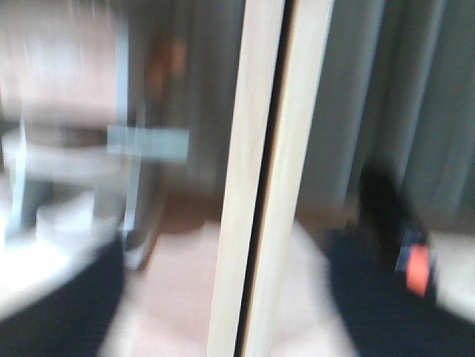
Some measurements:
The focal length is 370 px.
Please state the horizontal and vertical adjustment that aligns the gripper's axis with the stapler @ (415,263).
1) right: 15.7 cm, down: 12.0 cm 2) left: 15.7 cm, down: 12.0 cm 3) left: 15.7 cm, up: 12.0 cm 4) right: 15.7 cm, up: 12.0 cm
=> 1)
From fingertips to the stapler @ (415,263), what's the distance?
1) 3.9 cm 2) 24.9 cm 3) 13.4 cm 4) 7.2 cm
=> 2)
